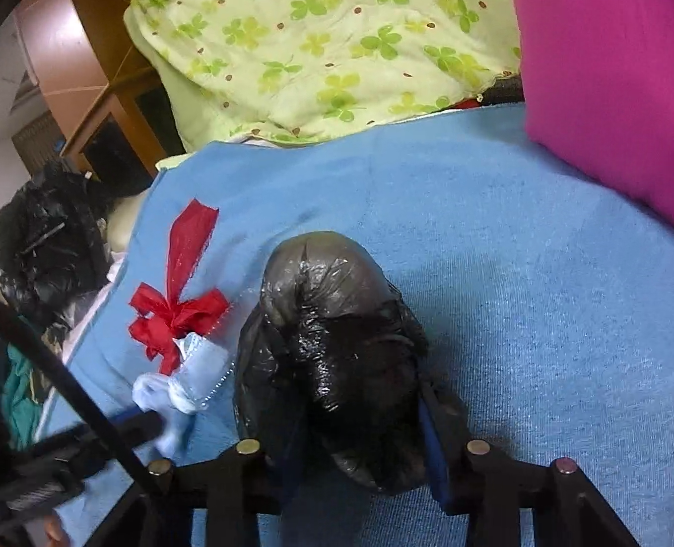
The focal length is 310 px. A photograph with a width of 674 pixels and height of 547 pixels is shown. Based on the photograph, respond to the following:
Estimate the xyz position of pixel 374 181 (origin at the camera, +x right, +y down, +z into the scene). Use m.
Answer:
(0.037, -0.095, 0.300)

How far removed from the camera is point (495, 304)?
0.147 meters

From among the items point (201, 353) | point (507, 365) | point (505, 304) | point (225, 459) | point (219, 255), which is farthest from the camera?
point (219, 255)

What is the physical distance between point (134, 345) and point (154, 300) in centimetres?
12.0

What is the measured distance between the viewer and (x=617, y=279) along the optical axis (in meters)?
0.120

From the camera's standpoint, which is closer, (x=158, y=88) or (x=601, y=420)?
(x=601, y=420)

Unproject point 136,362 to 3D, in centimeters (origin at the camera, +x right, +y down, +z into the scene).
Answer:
(-21.3, 8.6, 25.8)

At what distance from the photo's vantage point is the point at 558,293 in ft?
0.439

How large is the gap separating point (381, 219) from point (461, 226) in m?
0.067

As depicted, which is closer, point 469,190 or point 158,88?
point 469,190

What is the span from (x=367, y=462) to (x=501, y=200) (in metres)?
0.206

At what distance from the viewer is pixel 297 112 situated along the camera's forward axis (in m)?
0.623

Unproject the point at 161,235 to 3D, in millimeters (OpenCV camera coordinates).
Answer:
(-322, -77, 487)

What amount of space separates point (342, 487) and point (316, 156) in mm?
445

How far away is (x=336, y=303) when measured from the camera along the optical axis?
111 mm

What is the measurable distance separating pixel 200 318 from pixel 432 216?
188 mm

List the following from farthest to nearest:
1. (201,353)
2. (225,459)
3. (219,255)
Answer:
(219,255), (201,353), (225,459)

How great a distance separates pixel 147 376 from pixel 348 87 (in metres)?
0.651

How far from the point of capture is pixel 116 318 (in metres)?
0.369

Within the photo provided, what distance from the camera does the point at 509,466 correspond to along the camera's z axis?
2.30 inches

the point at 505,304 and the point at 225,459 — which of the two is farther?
the point at 505,304

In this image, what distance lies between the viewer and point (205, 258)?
346 millimetres

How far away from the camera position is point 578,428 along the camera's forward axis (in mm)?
86
